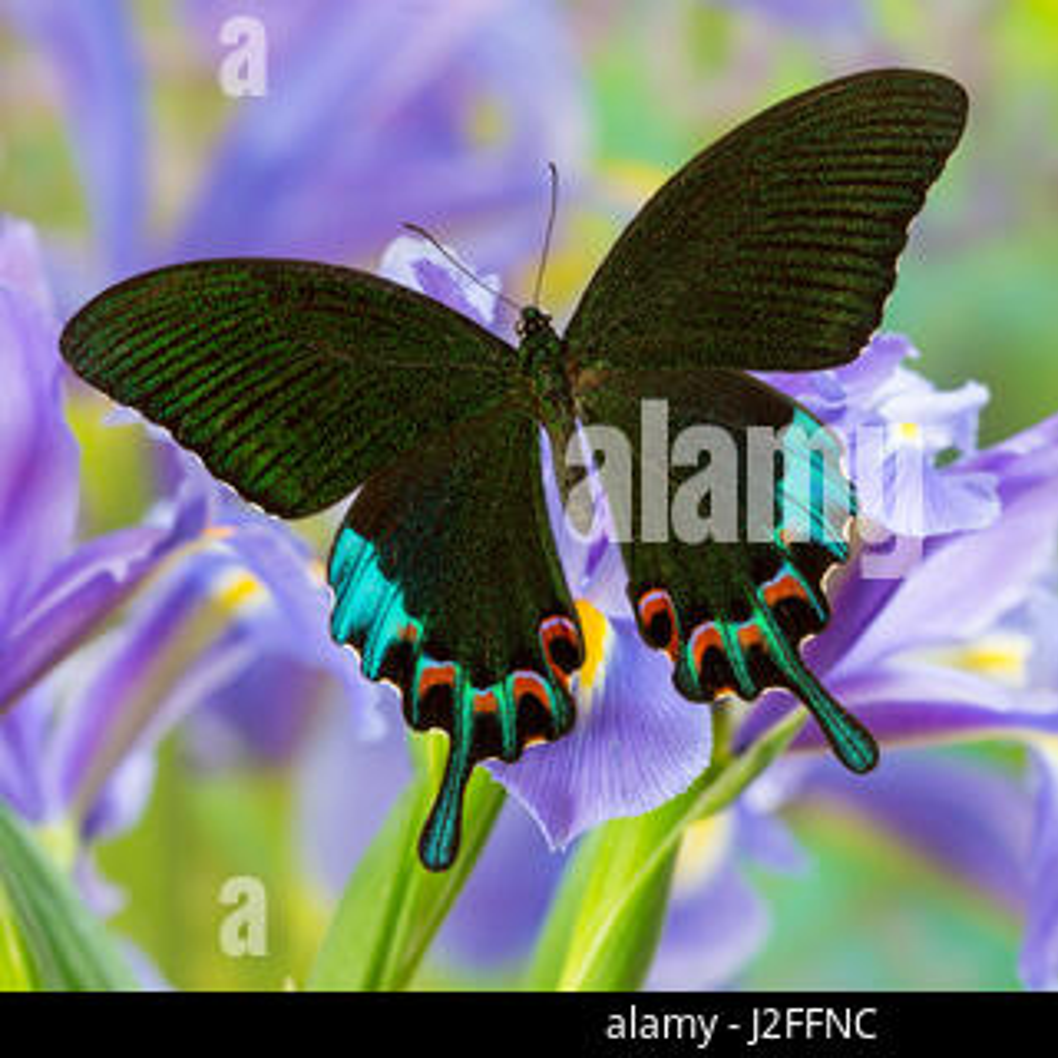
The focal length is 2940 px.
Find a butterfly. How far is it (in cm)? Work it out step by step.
Position in the image: (490, 401)
Edge pixels: (272, 514), (887, 295)
Size in the image = sqrt((887 - 272)^2 + (514 - 295)^2) = 653 px
Physical size: about 7.5 cm
Depth = focal length * physical size / size in the image = 2940 * 7.5 / 653 = 33.8 cm
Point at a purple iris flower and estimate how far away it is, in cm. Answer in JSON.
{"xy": [881, 666], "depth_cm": 34.6}
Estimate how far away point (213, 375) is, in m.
0.33
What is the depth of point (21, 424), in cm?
33.5
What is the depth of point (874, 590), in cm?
33.8
